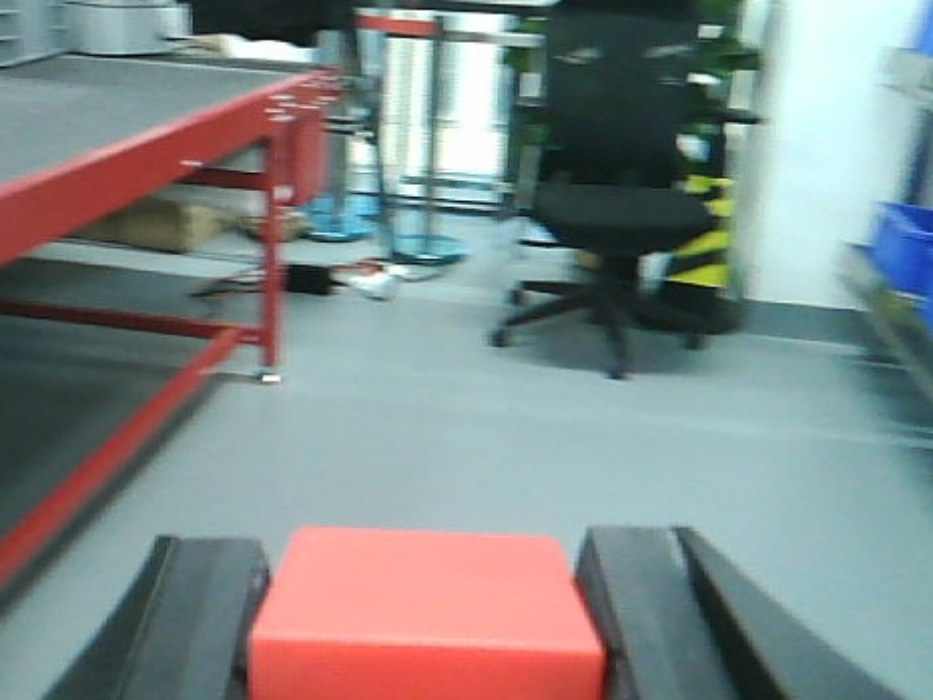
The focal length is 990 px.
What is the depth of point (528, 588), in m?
0.101
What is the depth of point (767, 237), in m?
2.785
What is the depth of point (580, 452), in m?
2.253
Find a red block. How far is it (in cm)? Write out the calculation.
Location: (426, 662)
Endpoints: (249, 684), (600, 684)
Apparent span = 600 - 249 = 351 px
Actual span: about 3.2 cm
Depth = focal length * actual span / apparent span = 990 * 3.2 / 351 = 9.0 cm
